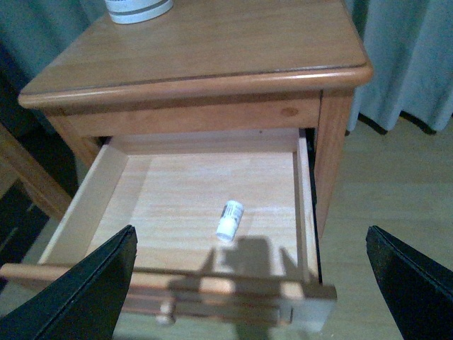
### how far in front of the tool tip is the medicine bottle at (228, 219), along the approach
The gripper's remaining advance to be level with the medicine bottle at (228, 219) is 260mm.

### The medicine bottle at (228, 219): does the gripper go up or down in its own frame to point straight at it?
In the gripper's frame, the vertical direction toward the medicine bottle at (228, 219) is down.

